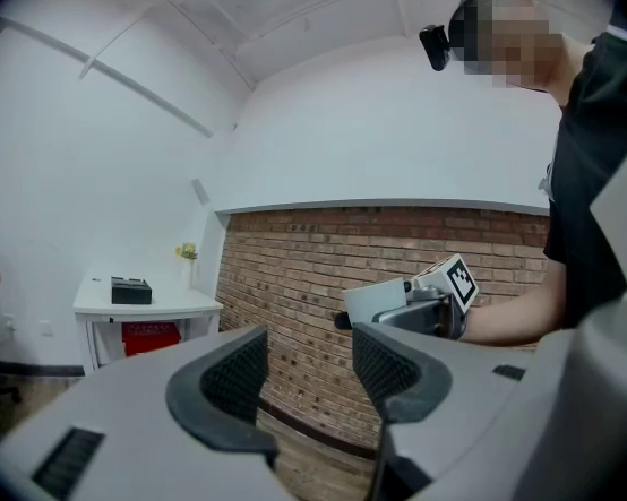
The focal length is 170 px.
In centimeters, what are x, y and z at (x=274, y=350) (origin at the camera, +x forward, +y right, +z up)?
(97.9, -24.4, -63.0)

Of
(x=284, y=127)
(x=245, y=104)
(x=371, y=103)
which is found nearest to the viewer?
(x=371, y=103)

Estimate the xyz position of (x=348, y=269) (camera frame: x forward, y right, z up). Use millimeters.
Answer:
(861, 176, -99)

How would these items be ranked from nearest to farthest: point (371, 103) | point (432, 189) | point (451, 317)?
point (451, 317)
point (432, 189)
point (371, 103)

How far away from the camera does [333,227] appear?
3.071 feet

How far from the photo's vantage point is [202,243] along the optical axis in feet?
3.987

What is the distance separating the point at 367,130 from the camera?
77.1cm

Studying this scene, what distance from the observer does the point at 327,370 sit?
2.659 feet

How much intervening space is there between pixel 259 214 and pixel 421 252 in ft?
3.508

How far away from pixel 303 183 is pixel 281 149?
0.369 metres

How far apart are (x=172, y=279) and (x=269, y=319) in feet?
2.888

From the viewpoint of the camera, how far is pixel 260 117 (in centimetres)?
122.6

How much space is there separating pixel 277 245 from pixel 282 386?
0.910 metres

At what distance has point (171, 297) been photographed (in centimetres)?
82.1

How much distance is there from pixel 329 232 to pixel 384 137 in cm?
57.7

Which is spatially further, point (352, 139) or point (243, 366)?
point (352, 139)

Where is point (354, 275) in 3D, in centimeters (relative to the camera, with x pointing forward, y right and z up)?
(84.0, 20.7, -12.6)

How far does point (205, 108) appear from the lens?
1.079 meters

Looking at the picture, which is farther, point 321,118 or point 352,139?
point 321,118

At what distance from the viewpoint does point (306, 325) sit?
912 millimetres

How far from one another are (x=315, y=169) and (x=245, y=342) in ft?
3.095

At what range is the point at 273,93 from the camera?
1.239 meters

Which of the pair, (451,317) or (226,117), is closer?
(451,317)
